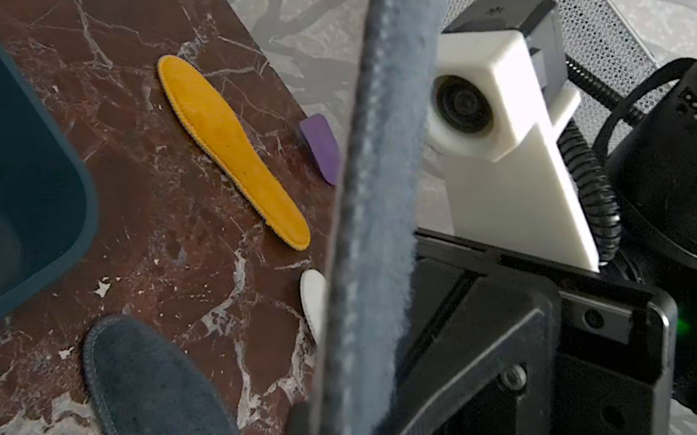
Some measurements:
1. depth from camera for point (173, 388)
Report lengths in inches.
15.3 inches
2. How far from the camera would you say point (293, 229) is (inches)?
22.4 inches
3. camera to point (93, 285) longer than camera to point (453, 298)? Yes or no?
yes
4. What is the distance between the camera and point (473, 299) (inches)?
6.6 inches
